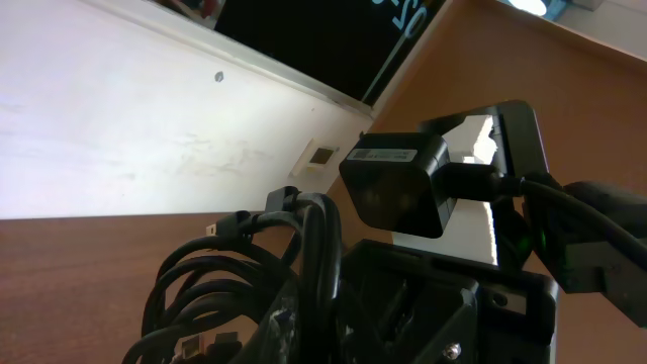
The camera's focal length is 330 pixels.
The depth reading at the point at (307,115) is 81 cm.
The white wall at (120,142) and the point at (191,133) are 12 cm apart.
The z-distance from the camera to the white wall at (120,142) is 55 cm.
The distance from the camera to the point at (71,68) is 44 cm.
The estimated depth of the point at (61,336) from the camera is 43 cm.
